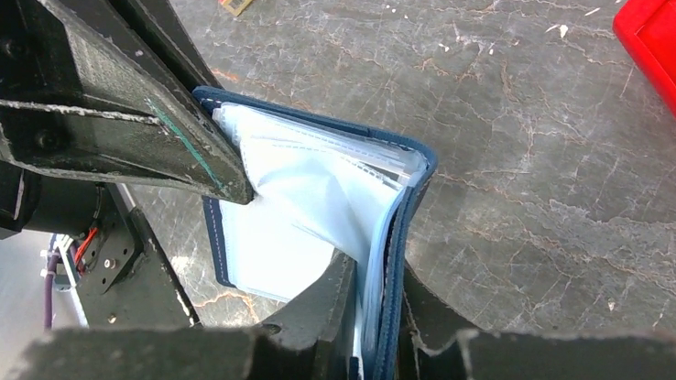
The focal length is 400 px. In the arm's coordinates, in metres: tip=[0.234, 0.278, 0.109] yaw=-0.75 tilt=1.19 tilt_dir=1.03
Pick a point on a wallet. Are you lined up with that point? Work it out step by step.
Wallet: at (335, 200)
Where the gripper would land if lowered vertically: (371, 257)
Offset right in the picture ≈ 0.006 m, after correcting for the viewing angle (in raw pixels, the point is left of the landing spot)
Offset up in the picture ≈ 0.013 m
Picture right, in the arm's axes = (cos(yaw), sin(yaw)) = (cos(-0.75), sin(-0.75)) = (0.732, -0.682)
Picture up, in the arm's axes = (-sin(yaw), cos(yaw)) = (0.682, 0.732)
Move = offset right · picture right + offset up · picture up = 0.006 · (0.732, -0.682) + 0.013 · (0.682, 0.732) = (0.013, 0.005) m
Target = tip + move = (0.234, 0.278) + (0.013, 0.005) = (0.247, 0.283) m
Distance to move = √(0.013² + 0.005²) = 0.014 m
Lined up (within 0.02 m)? 0.014 < 0.02, so yes
